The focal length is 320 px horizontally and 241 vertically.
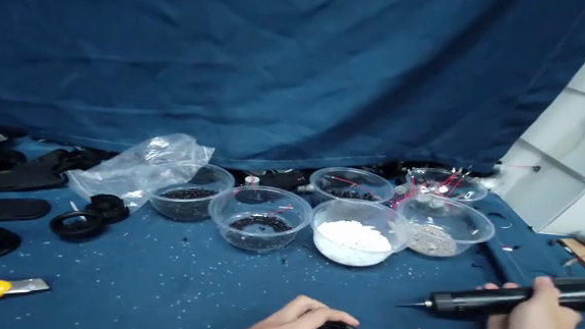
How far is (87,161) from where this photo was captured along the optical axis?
58.4 centimetres

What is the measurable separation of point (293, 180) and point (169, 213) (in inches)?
9.29

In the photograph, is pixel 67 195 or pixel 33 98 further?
pixel 33 98

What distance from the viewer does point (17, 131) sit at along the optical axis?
62.1cm

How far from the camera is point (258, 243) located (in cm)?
42.6

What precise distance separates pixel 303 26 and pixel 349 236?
380 millimetres

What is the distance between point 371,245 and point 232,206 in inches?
9.25

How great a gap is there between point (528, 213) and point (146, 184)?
691 mm

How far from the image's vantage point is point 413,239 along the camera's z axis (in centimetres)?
47.0

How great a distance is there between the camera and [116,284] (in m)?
0.330

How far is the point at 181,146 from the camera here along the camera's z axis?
22.29 inches

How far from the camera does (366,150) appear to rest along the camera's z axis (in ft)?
2.012

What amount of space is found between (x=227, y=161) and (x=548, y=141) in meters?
0.569

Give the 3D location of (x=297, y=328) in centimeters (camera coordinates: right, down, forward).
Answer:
(0.5, 17.4, 22.5)

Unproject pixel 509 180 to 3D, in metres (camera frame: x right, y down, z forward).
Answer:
(0.442, 0.046, 0.676)

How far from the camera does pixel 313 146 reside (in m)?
0.577

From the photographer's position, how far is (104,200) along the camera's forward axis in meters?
0.458

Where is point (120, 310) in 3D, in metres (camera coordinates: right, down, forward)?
(-0.183, 0.200, 0.295)

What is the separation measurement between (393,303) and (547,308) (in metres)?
0.149
